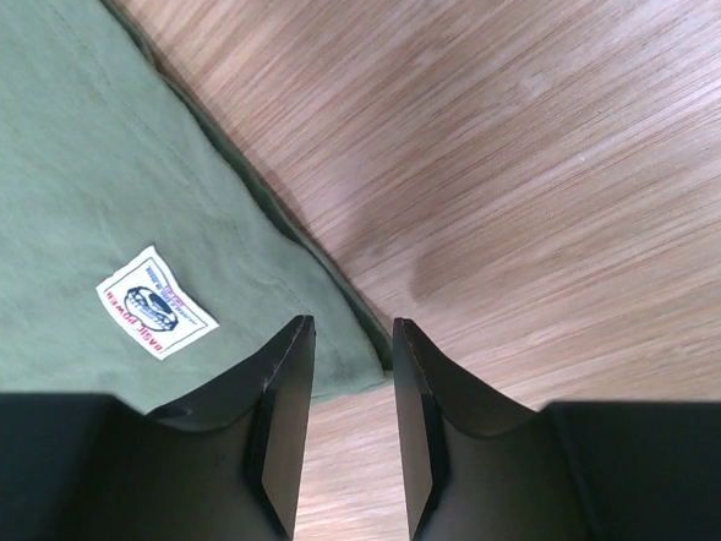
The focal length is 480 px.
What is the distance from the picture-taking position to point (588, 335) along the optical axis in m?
0.147

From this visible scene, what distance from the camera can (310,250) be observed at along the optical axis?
159mm

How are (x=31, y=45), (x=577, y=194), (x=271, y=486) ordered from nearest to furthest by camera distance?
1. (x=271, y=486)
2. (x=577, y=194)
3. (x=31, y=45)

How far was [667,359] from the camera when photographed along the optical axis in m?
0.144

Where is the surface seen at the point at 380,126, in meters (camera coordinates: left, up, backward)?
(-0.005, 0.040, -0.131)

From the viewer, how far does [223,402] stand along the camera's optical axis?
7.8 centimetres

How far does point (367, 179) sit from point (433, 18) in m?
0.046

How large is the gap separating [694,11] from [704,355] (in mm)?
94

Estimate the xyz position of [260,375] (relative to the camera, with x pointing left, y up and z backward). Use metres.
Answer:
(0.020, -0.020, -0.093)

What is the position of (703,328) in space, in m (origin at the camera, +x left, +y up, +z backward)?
(-0.098, -0.017, -0.136)

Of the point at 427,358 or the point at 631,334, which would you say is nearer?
the point at 427,358

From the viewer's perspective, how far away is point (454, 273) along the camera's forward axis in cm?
14.9

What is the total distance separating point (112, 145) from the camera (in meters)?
0.160

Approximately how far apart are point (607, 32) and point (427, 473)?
0.101 meters

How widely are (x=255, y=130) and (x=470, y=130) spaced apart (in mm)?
63

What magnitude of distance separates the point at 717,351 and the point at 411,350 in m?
0.097

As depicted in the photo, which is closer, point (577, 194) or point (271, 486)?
point (271, 486)

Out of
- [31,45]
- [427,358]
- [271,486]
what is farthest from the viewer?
[31,45]

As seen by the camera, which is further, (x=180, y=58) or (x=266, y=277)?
(x=266, y=277)

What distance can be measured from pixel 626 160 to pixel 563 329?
5.5 cm

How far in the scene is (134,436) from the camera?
39 mm

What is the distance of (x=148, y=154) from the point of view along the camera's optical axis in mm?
156

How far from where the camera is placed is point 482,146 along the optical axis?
0.127m
